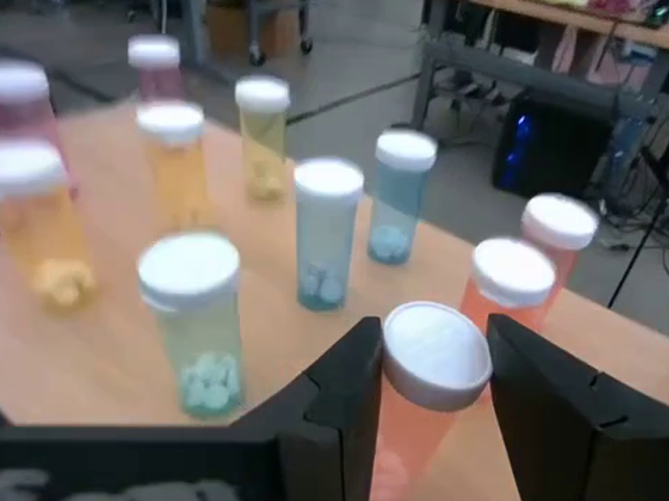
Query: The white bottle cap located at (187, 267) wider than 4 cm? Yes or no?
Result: No
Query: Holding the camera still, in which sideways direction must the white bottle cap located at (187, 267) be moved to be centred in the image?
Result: Right
